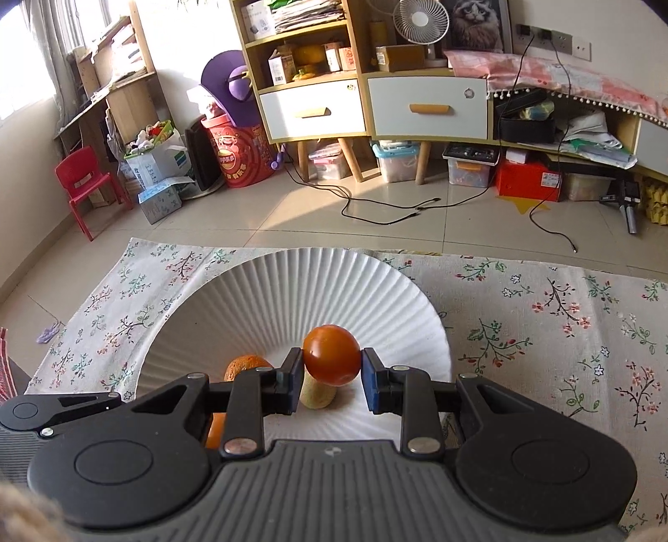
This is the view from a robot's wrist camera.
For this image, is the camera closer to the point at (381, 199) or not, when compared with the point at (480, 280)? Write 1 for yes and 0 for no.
0
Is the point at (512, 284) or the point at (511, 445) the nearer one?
point at (511, 445)
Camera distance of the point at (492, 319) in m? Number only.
0.210
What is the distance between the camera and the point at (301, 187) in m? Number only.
1.136
